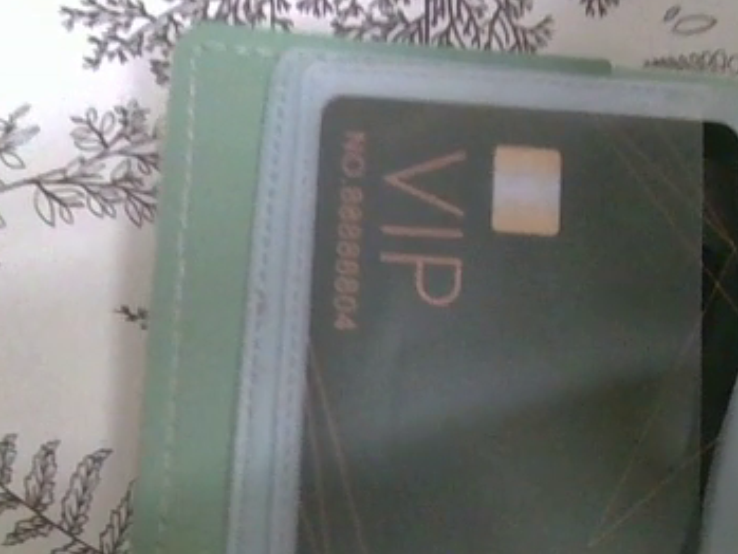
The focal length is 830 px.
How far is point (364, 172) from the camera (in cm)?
10.4
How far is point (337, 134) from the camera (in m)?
0.105
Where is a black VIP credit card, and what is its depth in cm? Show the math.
Position in the image: (527, 320)
Opposite edges: (303, 453), (702, 476)
Size in pixels = √((702 - 303)² + (476 - 453)²) = 400 px
Physical size ≈ 4.8 cm
Depth = focal length · physical size / size in pixels = 830 · 4.8 / 400 = 10.0 cm
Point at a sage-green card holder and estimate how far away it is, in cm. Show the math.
Position in the image: (451, 309)
Opposite edges: (146, 416), (710, 469)
Size in pixels = √((710 - 146)² + (469 - 416)²) = 566 px
Physical size ≈ 6.9 cm
Depth = focal length · physical size / size in pixels = 830 · 6.9 / 566 = 10.1 cm
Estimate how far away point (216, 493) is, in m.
0.100
